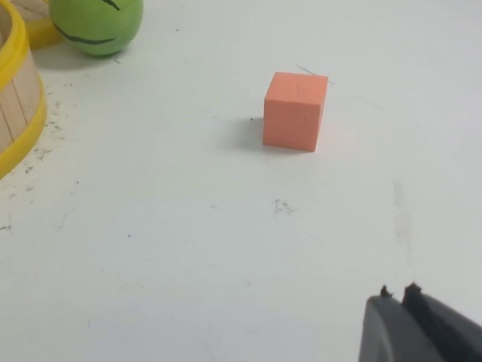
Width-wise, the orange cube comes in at 1.4 in.
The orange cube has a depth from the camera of 12.9 in.
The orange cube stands 1.4 in high.
